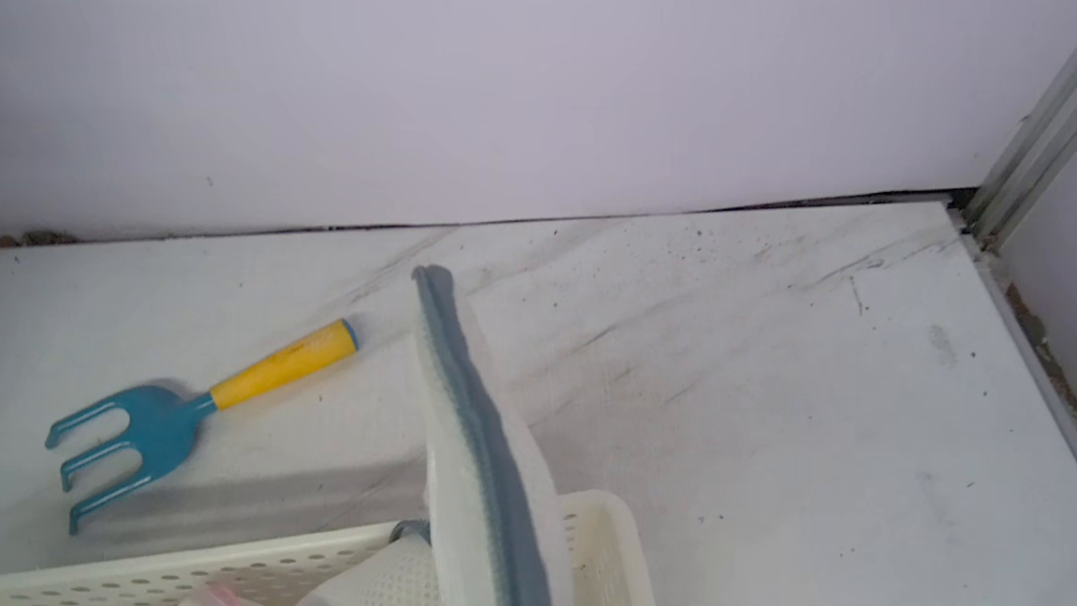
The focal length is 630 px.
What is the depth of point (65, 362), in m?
0.466
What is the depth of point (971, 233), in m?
0.559
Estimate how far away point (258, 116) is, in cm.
44.5
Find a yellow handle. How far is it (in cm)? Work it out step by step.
Location: (325, 345)
Opposite edges: (212, 400), (352, 333)
Span in the image = sqrt((352 - 212)^2 + (400 - 333)^2) = 155 px
Actual span: about 10.1 cm
Distance = focal length * actual span / span in the image = 630 * 10.1 / 155 = 41.1 cm
